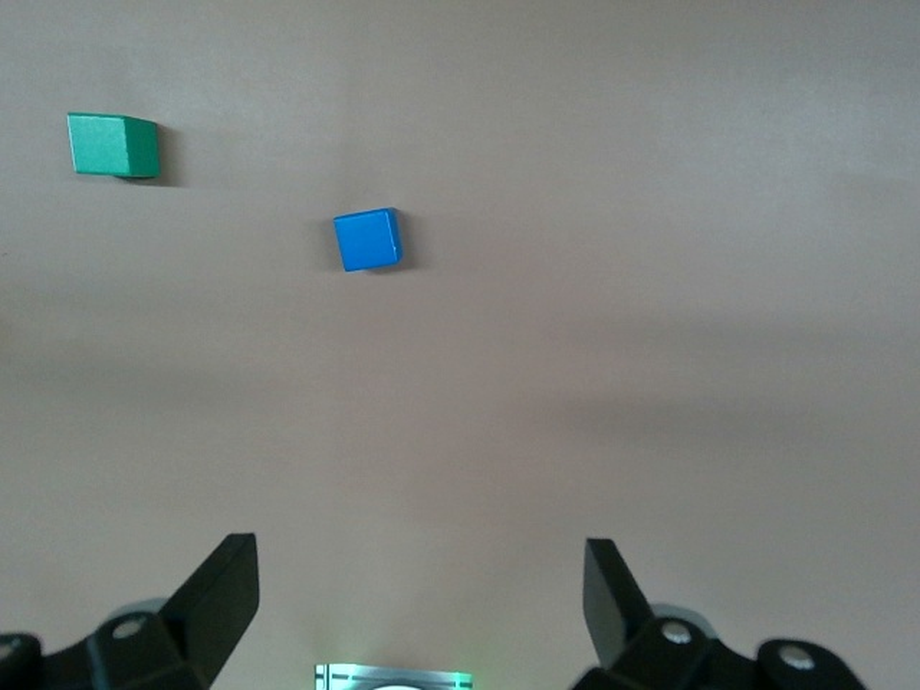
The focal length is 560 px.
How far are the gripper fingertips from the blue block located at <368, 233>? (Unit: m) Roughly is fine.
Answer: 0.37 m
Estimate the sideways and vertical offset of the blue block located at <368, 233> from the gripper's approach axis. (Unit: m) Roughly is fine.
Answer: left: 0.07 m and up: 0.12 m
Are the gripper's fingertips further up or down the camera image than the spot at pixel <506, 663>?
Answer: up
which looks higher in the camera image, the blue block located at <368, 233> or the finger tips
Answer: the blue block located at <368, 233>
